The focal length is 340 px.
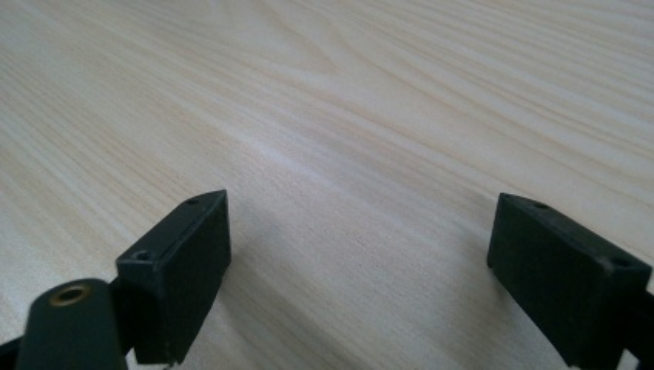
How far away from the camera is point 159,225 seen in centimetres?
6.7

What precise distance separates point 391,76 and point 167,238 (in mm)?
113

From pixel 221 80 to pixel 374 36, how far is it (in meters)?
0.07

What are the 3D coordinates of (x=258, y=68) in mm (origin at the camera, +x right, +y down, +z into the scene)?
(-29, -50, 144)

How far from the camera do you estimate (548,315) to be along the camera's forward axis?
0.07 metres

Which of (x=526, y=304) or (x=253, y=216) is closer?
(x=526, y=304)

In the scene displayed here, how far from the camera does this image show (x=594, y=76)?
14.1cm

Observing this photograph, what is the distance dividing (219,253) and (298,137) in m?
0.06

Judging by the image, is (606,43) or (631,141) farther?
(606,43)

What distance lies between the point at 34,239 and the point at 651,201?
203 millimetres

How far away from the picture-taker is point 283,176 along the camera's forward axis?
11.8 cm

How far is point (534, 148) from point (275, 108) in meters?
0.10

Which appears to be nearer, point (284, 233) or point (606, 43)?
point (284, 233)

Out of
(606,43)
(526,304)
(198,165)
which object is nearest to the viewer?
(526,304)

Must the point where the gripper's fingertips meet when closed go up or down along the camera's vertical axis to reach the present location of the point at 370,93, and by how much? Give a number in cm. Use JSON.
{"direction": "up", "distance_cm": 4.4}

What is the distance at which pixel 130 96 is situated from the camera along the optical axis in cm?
13.6

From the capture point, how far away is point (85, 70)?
14.3 cm

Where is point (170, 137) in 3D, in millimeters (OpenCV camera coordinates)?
(-59, -18, 126)

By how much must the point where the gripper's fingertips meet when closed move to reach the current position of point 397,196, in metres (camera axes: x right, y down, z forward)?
(0.015, -0.003, 0.002)

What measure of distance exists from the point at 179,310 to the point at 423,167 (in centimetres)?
9.0

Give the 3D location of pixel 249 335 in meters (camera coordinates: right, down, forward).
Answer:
(-0.022, 0.042, 0.094)

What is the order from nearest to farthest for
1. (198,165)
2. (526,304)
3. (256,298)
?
1. (526,304)
2. (256,298)
3. (198,165)

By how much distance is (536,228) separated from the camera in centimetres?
7.3

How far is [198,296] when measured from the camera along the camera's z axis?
70 millimetres

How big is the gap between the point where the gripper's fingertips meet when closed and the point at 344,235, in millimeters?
11

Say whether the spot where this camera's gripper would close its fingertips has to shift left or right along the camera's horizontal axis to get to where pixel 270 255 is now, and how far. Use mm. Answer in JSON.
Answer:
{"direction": "left", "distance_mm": 26}

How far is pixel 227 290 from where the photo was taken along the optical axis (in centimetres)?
10.0
